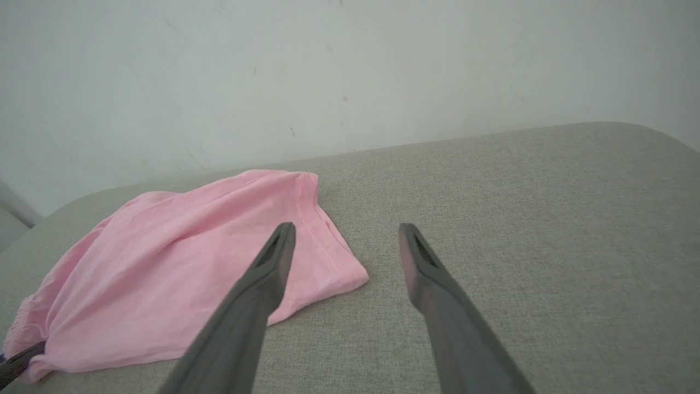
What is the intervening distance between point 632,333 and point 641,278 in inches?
1.88

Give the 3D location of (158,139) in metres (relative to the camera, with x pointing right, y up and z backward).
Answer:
(-0.432, 0.127, -0.607)

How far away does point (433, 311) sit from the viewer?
0.237ft

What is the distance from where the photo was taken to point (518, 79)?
17.59 inches

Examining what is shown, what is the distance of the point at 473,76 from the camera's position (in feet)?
1.483

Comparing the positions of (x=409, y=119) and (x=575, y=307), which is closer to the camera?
(x=575, y=307)

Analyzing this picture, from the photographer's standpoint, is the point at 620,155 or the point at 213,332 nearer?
the point at 213,332

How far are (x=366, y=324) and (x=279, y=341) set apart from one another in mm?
64

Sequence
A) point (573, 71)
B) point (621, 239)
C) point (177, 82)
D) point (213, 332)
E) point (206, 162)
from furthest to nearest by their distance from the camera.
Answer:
point (206, 162), point (177, 82), point (573, 71), point (621, 239), point (213, 332)

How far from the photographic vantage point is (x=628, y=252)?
0.193 metres

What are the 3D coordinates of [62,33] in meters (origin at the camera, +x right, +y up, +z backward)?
(-0.540, 0.306, -0.472)

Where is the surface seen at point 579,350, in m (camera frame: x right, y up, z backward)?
(0.138, -0.092, -0.153)

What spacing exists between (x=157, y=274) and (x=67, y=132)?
2.247ft

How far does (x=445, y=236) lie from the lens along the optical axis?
0.235 metres

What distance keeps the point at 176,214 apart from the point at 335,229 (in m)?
0.149

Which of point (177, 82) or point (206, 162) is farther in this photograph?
point (206, 162)

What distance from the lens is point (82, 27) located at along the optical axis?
463 mm

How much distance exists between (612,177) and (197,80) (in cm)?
64.0

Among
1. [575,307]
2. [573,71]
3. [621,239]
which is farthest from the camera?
[573,71]

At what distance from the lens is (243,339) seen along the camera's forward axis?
6.4cm

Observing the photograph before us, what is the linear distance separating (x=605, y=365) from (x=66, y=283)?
41.1 centimetres

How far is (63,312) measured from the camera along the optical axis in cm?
21.7

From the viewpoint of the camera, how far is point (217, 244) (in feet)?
0.750
